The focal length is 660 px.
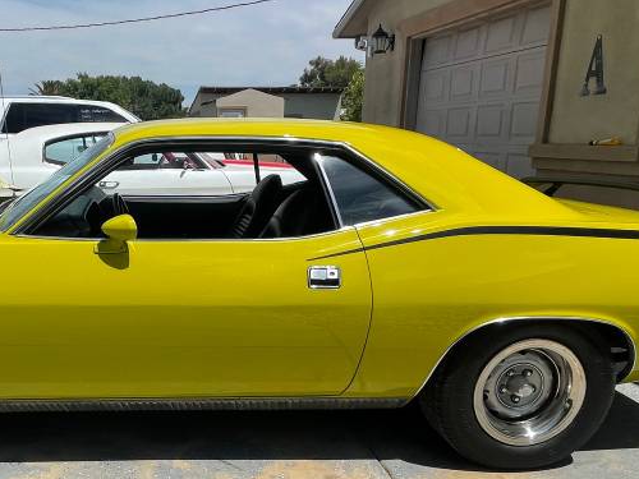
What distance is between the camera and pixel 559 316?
2697 millimetres

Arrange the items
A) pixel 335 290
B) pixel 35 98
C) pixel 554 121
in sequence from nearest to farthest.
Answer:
pixel 335 290 → pixel 554 121 → pixel 35 98

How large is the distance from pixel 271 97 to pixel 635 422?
135 ft

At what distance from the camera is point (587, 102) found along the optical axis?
6.64m

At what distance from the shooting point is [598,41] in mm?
6493

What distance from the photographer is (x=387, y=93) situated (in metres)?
10.5

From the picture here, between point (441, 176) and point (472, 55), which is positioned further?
point (472, 55)

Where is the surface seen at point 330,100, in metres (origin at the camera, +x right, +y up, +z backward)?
(0.20, 7.79, -39.25)

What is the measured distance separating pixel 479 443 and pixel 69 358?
5.45 feet

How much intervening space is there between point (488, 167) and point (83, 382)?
179cm

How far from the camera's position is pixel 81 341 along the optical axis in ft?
7.40

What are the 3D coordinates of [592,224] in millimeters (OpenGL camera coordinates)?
(975, 42, -2781)

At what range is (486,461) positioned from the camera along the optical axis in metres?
2.83

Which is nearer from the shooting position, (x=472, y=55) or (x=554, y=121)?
(x=554, y=121)

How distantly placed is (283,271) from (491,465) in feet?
4.03

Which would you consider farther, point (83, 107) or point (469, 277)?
point (83, 107)

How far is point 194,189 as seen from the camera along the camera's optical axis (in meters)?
6.38

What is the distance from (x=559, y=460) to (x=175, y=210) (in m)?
2.12

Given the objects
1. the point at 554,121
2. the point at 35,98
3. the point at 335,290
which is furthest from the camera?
the point at 35,98

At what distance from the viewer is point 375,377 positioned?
2.61m

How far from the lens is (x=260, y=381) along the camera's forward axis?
250 cm

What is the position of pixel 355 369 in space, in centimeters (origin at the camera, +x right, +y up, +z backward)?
(12, -50, -257)

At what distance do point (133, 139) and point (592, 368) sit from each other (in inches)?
78.6
